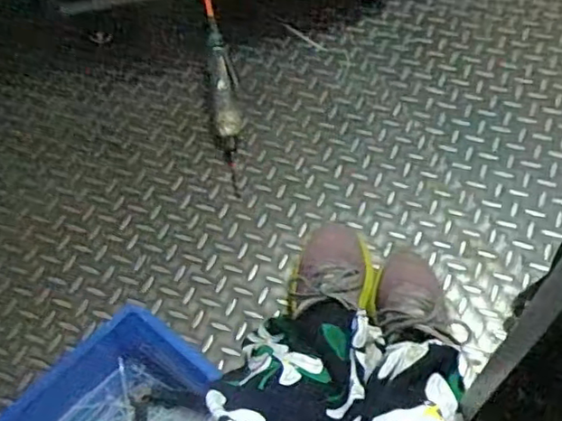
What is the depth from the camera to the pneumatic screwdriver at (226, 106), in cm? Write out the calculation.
Edges: (209, 18), (240, 195)
True size across the view ≈ 29.5 cm
Apparent size = √((240 − 209)² + (195 − 18)²) = 180 px
Focal length ≈ 600 px
Depth = focal length × true size / apparent size = 600 × 29.5 / 180 = 98.3 cm
